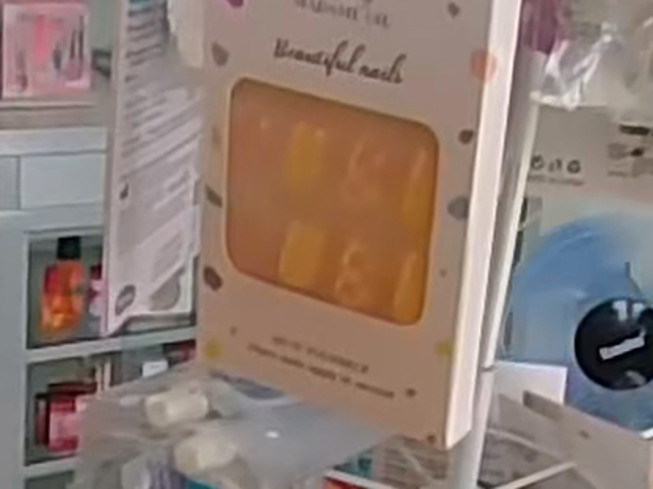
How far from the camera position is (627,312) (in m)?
1.723

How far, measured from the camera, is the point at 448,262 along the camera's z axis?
0.261m

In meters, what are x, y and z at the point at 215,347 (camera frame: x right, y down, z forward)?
(-0.026, 0.024, 0.305)

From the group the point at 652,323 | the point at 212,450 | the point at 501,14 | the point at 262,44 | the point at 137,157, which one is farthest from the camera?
the point at 652,323

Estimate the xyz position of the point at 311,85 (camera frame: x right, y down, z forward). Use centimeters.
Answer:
(-0.3, -3.3, 26.6)

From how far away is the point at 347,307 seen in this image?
28.0cm

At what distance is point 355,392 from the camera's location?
0.285 metres

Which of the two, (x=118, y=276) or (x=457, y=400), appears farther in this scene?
(x=118, y=276)

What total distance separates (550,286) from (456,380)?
4.869ft

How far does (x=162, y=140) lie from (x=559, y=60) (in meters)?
0.102

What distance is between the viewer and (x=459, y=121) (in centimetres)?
24.9

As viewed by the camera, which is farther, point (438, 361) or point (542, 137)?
point (542, 137)

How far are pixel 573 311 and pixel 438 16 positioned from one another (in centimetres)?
152.3

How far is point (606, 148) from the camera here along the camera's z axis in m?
0.415

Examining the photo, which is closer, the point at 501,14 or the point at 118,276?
the point at 501,14

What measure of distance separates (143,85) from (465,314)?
0.099 m

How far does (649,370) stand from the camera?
1.697m

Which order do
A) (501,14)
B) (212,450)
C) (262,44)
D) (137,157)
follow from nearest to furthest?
(501,14)
(262,44)
(137,157)
(212,450)

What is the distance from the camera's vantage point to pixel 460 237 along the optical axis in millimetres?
257

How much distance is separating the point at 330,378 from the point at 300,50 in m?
0.075

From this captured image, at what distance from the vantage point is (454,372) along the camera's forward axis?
27.0cm

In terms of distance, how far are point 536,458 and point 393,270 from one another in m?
0.201

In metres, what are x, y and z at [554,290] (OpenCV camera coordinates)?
(0.318, 0.065, 1.731)
